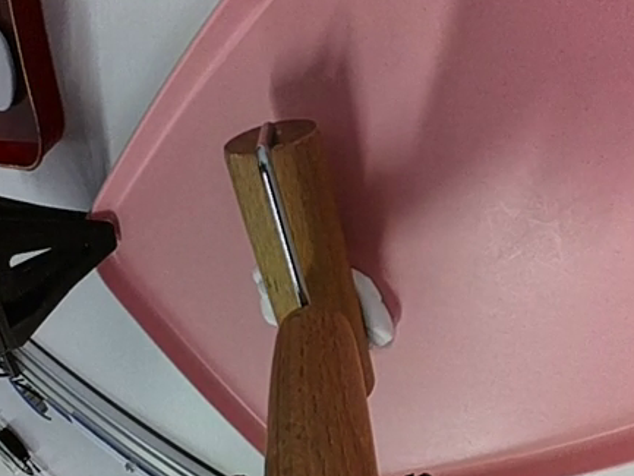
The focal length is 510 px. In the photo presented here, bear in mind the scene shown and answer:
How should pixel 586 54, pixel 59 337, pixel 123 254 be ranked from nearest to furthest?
pixel 586 54, pixel 123 254, pixel 59 337

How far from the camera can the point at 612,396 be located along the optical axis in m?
0.159

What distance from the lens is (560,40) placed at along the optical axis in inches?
4.50

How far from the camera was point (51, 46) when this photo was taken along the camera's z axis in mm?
216

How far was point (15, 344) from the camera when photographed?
8.46 inches

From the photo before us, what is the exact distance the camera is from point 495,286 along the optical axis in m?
0.162

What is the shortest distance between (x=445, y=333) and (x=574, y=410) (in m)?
0.062

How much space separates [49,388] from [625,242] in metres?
0.520

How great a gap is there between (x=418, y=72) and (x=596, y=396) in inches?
5.24

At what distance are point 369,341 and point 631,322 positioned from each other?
9.3 cm

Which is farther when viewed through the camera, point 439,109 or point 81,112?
point 81,112

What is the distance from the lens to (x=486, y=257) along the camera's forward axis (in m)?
0.158

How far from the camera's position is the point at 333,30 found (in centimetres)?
14.5

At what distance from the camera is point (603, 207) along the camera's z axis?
130 mm

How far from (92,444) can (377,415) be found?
388mm

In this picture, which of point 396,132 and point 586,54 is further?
point 396,132

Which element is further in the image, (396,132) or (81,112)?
(81,112)

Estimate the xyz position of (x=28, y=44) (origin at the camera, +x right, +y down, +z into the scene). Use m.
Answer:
(-0.140, -0.093, 0.205)

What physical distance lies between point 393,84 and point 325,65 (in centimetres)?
2.3

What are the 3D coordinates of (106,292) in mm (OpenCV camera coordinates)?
(-134, 34, 301)

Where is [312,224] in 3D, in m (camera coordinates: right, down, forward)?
(-0.001, -0.004, 0.146)

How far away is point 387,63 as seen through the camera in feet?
0.467

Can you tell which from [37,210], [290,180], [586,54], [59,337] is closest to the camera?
[586,54]
